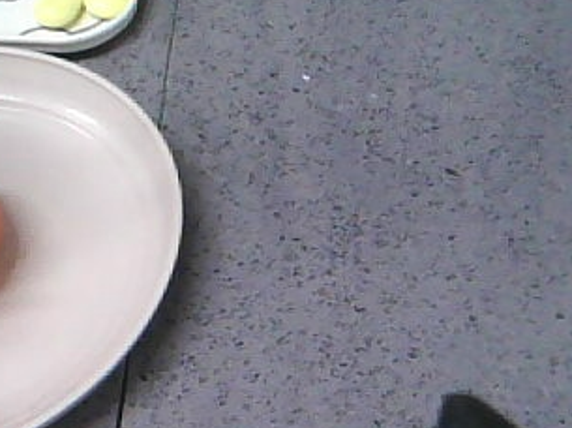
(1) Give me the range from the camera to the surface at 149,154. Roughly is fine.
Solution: Roughly 36 cm
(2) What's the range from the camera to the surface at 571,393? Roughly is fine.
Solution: Roughly 33 cm
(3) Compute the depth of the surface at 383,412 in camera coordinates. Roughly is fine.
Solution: Roughly 32 cm
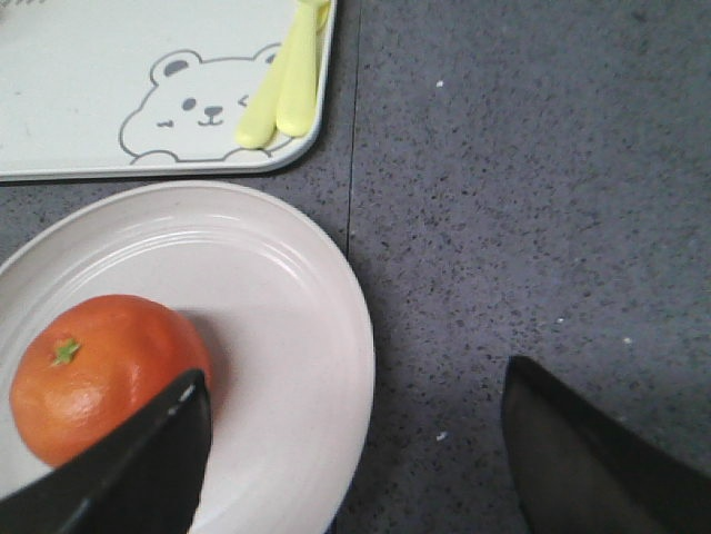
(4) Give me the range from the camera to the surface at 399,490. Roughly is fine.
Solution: Roughly 21 cm
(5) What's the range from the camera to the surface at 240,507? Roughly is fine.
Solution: Roughly 21 cm
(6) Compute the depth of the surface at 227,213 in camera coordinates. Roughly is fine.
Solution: Roughly 27 cm
